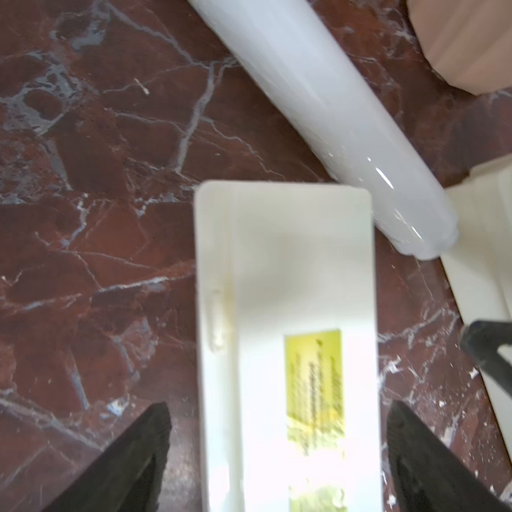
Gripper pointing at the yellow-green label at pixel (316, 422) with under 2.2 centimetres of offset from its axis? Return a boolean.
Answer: false
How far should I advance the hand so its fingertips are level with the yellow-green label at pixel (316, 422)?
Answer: 2.8 centimetres
